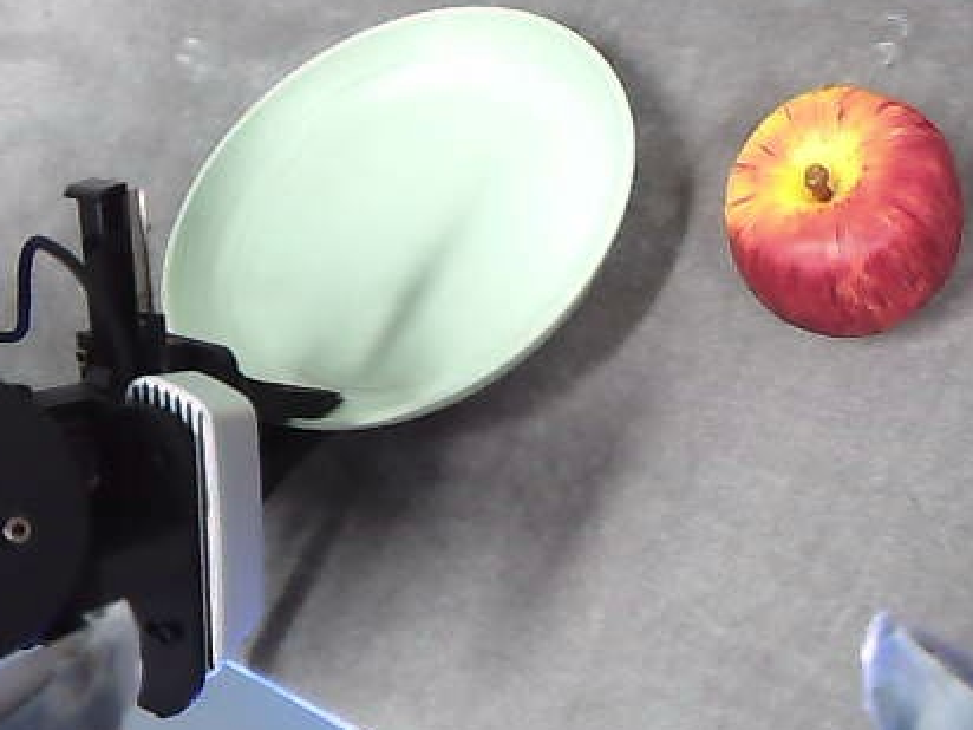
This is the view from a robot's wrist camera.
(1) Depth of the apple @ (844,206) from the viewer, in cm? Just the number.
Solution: 30.8
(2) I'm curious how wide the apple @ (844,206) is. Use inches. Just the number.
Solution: 2.7
